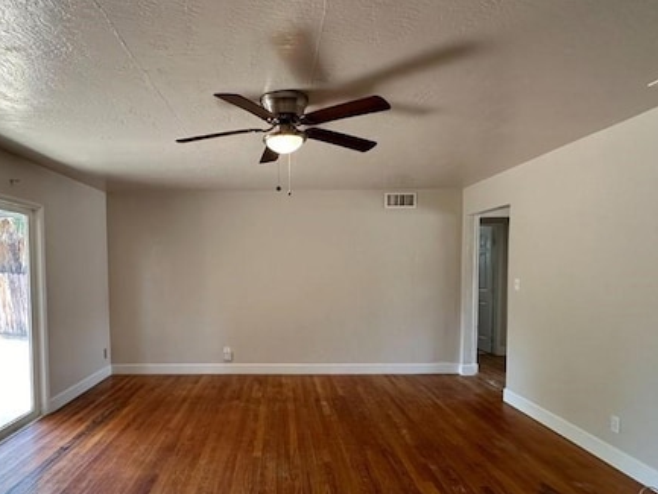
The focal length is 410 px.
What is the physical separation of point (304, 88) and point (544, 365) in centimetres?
318

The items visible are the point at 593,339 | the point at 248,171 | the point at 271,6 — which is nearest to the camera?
the point at 271,6

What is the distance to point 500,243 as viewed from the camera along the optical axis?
673 centimetres

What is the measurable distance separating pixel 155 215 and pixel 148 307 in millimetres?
1209

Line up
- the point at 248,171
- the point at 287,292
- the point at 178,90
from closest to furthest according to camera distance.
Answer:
1. the point at 178,90
2. the point at 248,171
3. the point at 287,292

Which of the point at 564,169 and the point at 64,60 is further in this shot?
the point at 564,169

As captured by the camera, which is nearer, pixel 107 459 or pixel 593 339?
pixel 107 459

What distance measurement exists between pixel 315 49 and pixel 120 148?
2.06 meters

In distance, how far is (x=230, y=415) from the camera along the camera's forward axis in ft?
12.1

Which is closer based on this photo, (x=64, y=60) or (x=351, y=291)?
(x=64, y=60)

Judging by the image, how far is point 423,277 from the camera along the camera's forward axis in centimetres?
552

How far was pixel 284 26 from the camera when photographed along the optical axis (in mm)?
1753

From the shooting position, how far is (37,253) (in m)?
3.49

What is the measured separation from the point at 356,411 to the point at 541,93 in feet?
9.61

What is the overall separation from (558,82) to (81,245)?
4.44 m

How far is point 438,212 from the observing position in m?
5.57

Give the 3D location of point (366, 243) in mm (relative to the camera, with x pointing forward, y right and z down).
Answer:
(5453, 445, -12)

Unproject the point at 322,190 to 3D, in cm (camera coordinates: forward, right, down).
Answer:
(540, -12, -69)

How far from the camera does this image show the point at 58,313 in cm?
375

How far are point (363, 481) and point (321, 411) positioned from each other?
1.34 metres

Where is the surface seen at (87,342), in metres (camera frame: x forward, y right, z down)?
(4.34, -2.79, 1.10)

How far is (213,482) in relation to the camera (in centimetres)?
246

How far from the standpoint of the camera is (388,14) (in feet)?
5.66
